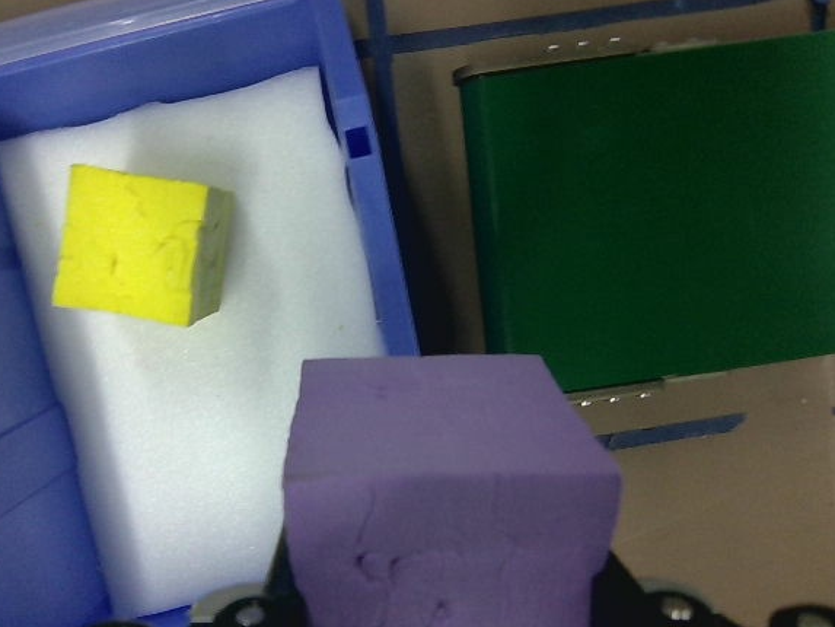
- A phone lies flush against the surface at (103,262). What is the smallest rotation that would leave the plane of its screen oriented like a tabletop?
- 2 degrees.
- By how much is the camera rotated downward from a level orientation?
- 83 degrees.
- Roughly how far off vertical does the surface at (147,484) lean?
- 88 degrees.
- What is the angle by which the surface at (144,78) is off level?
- 65 degrees.
